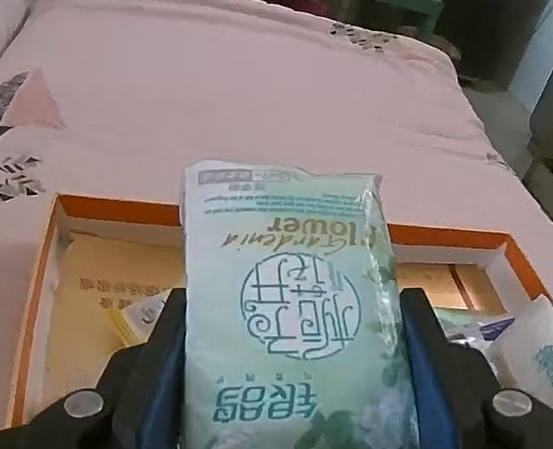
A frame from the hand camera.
The pink patterned cover at column 219, row 98 closer than the point at column 24, row 337? Answer: nope
Which object, the upright tissue pack at column 294, row 322 or the orange-rimmed box at column 29, row 322, has more distance to the camera? Answer: Of the upright tissue pack at column 294, row 322 and the orange-rimmed box at column 29, row 322, the one with the larger depth is the orange-rimmed box.
how much farther is the point at column 278, row 22 compared to the point at column 168, row 51 Answer: Depth-wise, the point at column 278, row 22 exceeds the point at column 168, row 51 by 11.3 cm.
Please report the distance between the lens and the point at column 398, row 130. Answer: From the viewpoint of this photo, the point at column 398, row 130 is 50.9 cm away.
Depth estimate for the point at column 484, row 178, please. Answer: The range from the camera to the point at column 484, row 178 is 48.2 cm.
The point at column 101, row 436 closer than the point at column 422, row 112? Answer: yep
Measure the upright tissue pack at column 294, row 322 to the orange-rimmed box at column 29, row 322, straight line. Answer: Between the upright tissue pack at column 294, row 322 and the orange-rimmed box at column 29, row 322, the distance is 15.7 cm.
